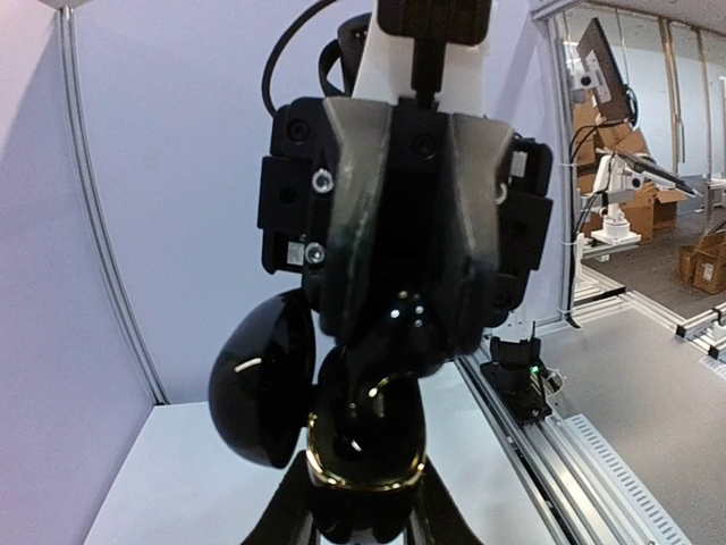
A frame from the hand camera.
Question: Say whether pixel (297, 139) sits closer to the lens than pixel (623, 388) does. (Y/N)
Answer: Y

Question: Estimate the camera's range to pixel (185, 414). Measure in cm. Roughly is fine. Digits only.
Answer: 75

Question: Tell me how far into the scene pixel (372, 156) sits, measured from the camera. Measure in cm. Roughly is fine. Digits only.
Answer: 7

Question: What distance separates pixel (633, 395) from the camera? Measure in cm. Roughly is fine. Digits only.
Answer: 56

Question: Could you check if pixel (422, 359) is closer to the camera than 4 cm? (Y/N)
Answer: N

Question: Tell me the distance from the viewpoint to pixel (290, 487). Measure in cm. Roughly is fine. Digits only.
Answer: 7

Question: Now find how far pixel (297, 139) is from pixel (633, 395). Measure in cm. Roughly is fine. Digits only.
Answer: 75

